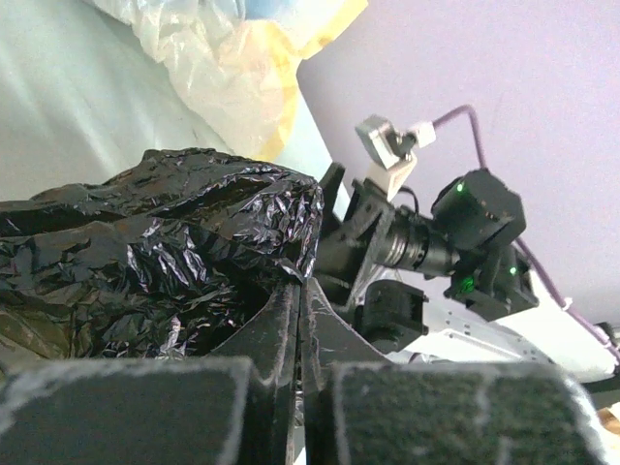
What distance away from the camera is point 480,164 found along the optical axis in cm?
73.3

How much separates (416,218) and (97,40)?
1.260 ft

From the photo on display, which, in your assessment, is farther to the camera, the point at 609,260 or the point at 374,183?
the point at 609,260

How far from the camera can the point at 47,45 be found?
0.394 metres

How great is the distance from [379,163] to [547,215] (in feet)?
1.661

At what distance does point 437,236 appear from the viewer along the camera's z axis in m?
0.388

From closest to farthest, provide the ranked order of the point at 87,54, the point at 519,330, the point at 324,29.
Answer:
the point at 87,54 < the point at 519,330 < the point at 324,29

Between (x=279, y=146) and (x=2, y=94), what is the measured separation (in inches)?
11.88

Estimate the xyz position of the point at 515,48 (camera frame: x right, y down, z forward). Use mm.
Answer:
(322, -287, 650)

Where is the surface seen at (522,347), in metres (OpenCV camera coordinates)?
(0.249, 0.135, 0.488)

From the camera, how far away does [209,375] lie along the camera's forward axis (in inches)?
1.31

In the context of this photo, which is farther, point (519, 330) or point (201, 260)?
point (519, 330)

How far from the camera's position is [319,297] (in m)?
0.117

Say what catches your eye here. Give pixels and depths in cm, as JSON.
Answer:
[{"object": "glossy black bag", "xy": [135, 228], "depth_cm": 14.3}]

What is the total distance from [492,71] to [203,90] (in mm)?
465

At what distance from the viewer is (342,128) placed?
0.805m

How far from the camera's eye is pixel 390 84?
0.739m

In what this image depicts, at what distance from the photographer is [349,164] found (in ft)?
2.725
